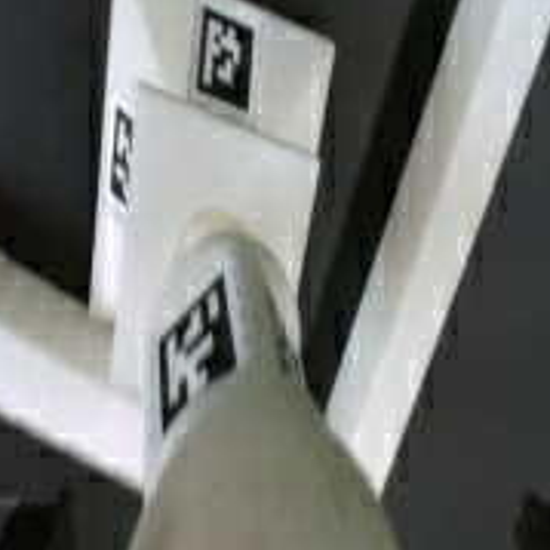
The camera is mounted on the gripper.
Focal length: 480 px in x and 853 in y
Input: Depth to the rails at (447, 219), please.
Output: 0.198m.
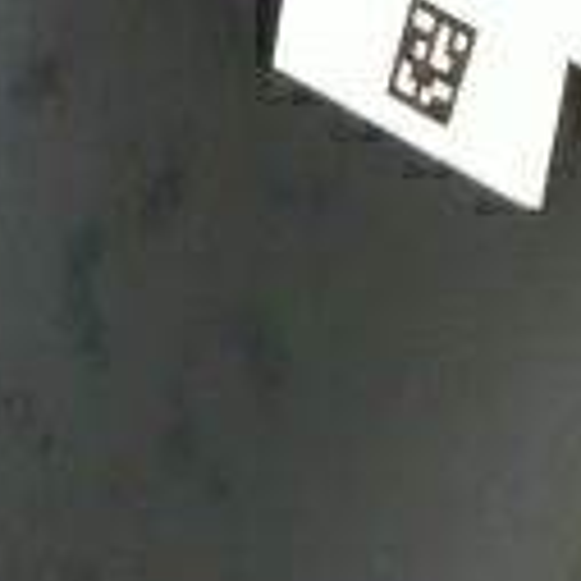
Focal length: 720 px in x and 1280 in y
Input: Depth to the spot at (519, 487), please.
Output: 0.237m.
